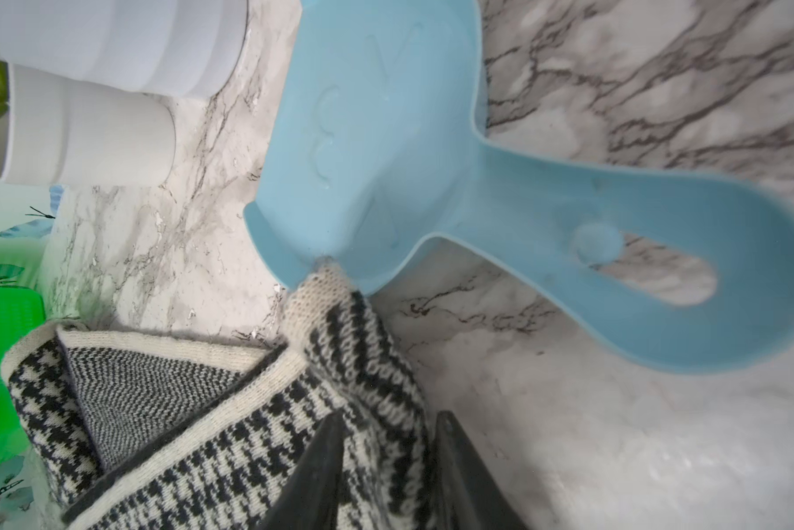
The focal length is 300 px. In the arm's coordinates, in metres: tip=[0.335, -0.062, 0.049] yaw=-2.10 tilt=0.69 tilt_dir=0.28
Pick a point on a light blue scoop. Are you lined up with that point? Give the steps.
Light blue scoop: pixel (385, 172)
Spot straight below the gripper: (432, 385)
Error right in the picture ≈ -0.022 m
Error up in the picture ≈ 0.091 m
Picture right, in the arm's axes = (cos(yaw), sin(yaw)) = (cos(-2.10), sin(-2.10)) = (-0.505, -0.863)
Picture up, in the arm's axes = (-sin(yaw), cos(yaw)) = (0.863, -0.505)
Move = error right × picture right + error up × picture up = -0.022 × (-0.505, -0.863) + 0.091 × (0.863, -0.505) = (0.090, -0.027) m
New position = tip + move = (0.335, -0.062) + (0.090, -0.027) = (0.425, -0.089) m
Distance to move = √(0.090² + (-0.027)²) = 0.094 m
Lined up (within 0.02 m)? 0.094 ≥ 0.02, so no
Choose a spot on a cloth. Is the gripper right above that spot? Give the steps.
Cloth: pixel (180, 449)
Spot straight below the gripper: (432, 385)
Error right in the picture ≈ -0.177 m
Error up in the picture ≈ -0.072 m
Picture right, in the arm's axes = (cos(yaw), sin(yaw)) = (cos(-2.10), sin(-2.10)) = (-0.505, -0.863)
Picture up, in the arm's axes = (-sin(yaw), cos(yaw)) = (0.863, -0.505)
Move = error right × picture right + error up × picture up = -0.177 × (-0.505, -0.863) + (-0.072) × (0.863, -0.505) = (0.027, 0.189) m
New position = tip + move = (0.335, -0.062) + (0.027, 0.189) = (0.362, 0.127) m
Distance to move = √(0.027² + 0.189²) = 0.191 m
Lined up (within 0.02 m)? 0.191 ≥ 0.02, so no
